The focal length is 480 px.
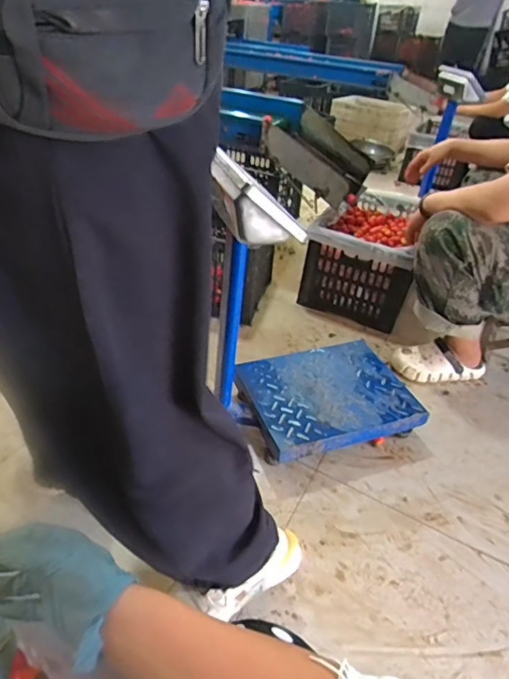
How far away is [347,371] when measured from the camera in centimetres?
126.4

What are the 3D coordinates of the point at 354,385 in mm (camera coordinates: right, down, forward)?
(251, 115, 1232)

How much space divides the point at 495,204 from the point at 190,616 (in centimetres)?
108.1

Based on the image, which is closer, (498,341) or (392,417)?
(392,417)

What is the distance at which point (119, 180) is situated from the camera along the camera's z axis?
1.368 feet

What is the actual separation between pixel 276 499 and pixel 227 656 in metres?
0.669

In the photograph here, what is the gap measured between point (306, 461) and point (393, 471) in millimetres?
202

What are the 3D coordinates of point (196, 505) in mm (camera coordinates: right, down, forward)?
(-78, 221, 643)

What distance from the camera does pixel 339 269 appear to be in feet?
5.050

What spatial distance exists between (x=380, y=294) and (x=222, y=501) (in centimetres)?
104.2

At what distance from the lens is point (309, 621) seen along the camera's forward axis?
862mm

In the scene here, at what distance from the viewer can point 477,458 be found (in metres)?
1.223

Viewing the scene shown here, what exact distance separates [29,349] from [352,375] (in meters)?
0.909

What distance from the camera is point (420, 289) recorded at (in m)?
1.300

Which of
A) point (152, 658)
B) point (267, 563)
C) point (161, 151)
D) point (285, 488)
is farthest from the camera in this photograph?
point (285, 488)

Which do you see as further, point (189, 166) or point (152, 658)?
point (189, 166)

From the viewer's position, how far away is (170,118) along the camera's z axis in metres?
0.377

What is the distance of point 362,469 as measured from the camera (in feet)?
3.748

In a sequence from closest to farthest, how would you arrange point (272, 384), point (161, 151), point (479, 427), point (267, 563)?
point (161, 151)
point (267, 563)
point (272, 384)
point (479, 427)

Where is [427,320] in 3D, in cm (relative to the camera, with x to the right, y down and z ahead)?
(47.2, -5.5, 134.4)

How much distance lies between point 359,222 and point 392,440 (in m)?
0.850

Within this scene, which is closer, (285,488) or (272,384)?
(285,488)

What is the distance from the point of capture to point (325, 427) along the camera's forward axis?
3.636 ft
